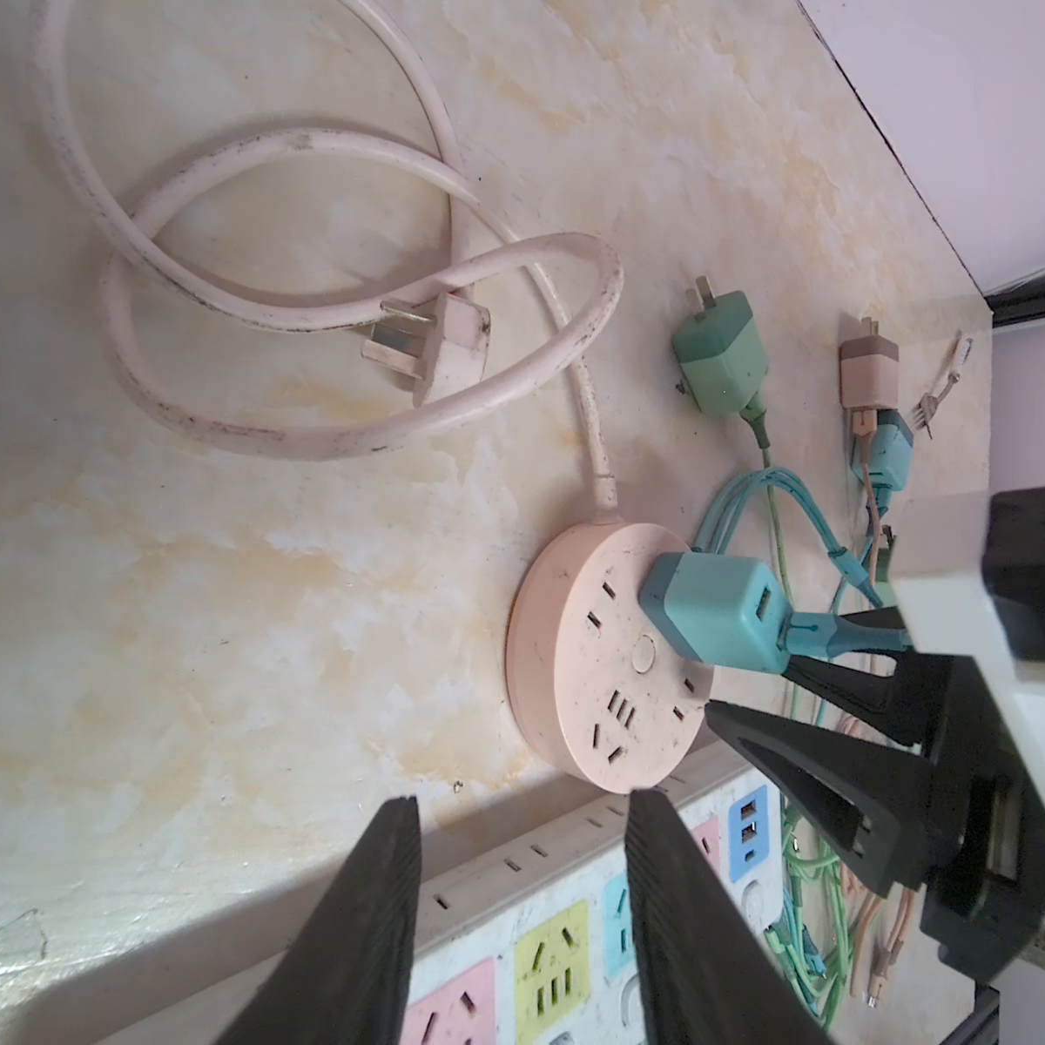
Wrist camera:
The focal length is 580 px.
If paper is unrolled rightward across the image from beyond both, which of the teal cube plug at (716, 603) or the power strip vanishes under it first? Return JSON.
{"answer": "the power strip"}
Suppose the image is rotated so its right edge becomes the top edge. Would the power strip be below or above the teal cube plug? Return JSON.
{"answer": "below"}
